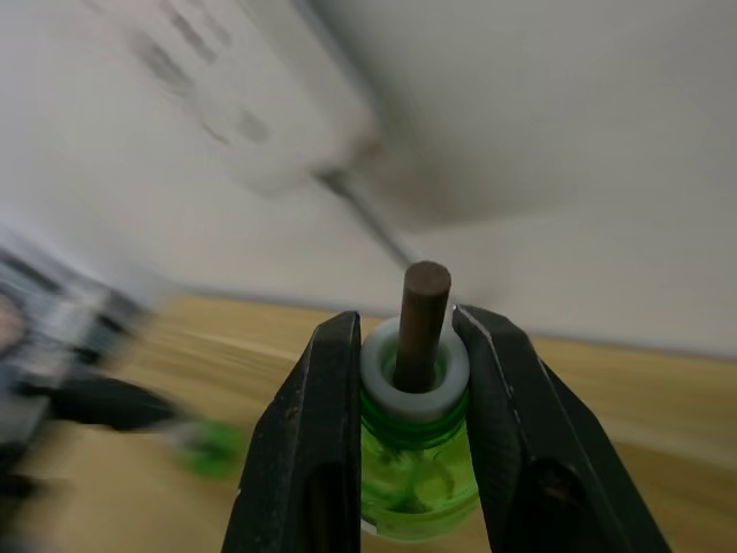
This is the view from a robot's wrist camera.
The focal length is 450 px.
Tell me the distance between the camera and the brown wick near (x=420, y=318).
2.8 inches
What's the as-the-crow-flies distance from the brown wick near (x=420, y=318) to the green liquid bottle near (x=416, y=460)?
1.3 inches
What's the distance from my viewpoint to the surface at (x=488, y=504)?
2.9 inches
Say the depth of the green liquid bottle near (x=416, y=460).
3.5 inches
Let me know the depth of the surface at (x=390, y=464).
3.5 inches
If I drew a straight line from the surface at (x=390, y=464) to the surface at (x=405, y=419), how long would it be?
0.6 inches
